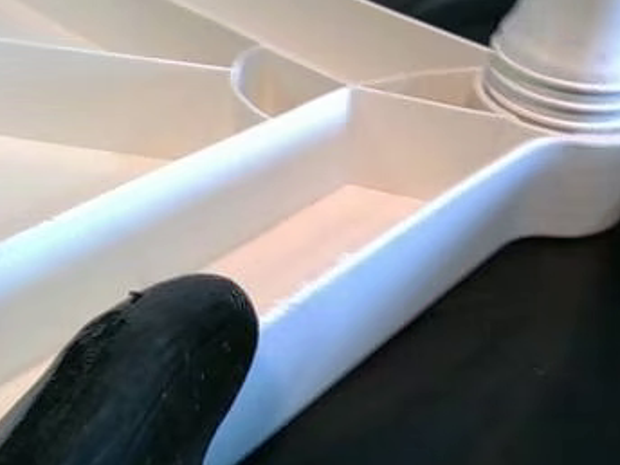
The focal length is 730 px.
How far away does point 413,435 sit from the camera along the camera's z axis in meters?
0.151

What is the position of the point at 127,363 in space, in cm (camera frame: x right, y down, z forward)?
(-1.8, 1.3, 7.4)

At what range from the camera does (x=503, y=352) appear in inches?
6.68

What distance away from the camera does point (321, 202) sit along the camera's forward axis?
0.676 ft

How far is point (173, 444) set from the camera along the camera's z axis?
75 mm

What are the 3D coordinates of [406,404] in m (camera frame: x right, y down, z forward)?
(0.021, 0.038, 0.158)

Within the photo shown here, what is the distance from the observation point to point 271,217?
0.640ft

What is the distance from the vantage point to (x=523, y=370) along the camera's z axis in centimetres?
16.5

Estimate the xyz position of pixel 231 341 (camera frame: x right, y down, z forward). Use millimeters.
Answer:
(-9, 13, 92)

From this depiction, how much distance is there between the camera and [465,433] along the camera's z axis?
151 millimetres

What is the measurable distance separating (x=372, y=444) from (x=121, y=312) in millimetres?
79

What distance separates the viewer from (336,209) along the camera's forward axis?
0.204m

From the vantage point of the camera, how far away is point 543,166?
18.9 cm
